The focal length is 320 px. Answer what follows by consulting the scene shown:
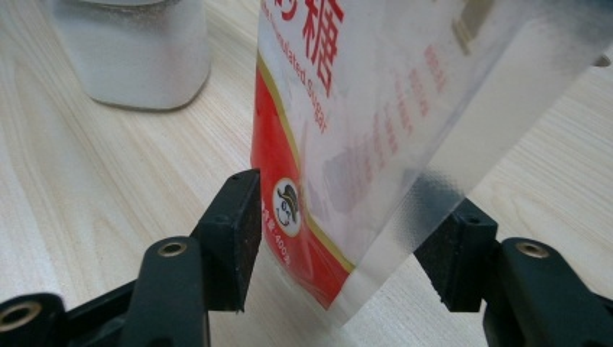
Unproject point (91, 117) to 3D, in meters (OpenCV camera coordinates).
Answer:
(-0.130, -0.033, 0.189)

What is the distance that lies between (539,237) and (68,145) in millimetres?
269

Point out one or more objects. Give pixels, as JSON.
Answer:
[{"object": "pouch", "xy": [376, 145]}]

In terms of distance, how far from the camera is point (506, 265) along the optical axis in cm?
6.3

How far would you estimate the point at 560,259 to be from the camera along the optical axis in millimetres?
62

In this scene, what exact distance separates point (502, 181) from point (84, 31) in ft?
0.83

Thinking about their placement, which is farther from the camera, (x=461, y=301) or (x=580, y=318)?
(x=461, y=301)

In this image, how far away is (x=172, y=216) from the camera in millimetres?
156

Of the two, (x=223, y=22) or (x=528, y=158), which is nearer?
(x=528, y=158)

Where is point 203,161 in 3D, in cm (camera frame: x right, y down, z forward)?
(-5.9, -0.7, 17.9)

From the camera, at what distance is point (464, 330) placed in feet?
0.46

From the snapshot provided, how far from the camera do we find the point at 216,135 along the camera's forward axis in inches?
7.60

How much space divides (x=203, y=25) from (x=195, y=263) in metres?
0.19

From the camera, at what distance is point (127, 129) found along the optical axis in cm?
18.7

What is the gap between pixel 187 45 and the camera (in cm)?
18.1

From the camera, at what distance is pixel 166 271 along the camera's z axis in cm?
6.1

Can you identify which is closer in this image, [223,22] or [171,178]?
[171,178]

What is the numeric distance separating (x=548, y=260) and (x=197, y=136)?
17.7 cm
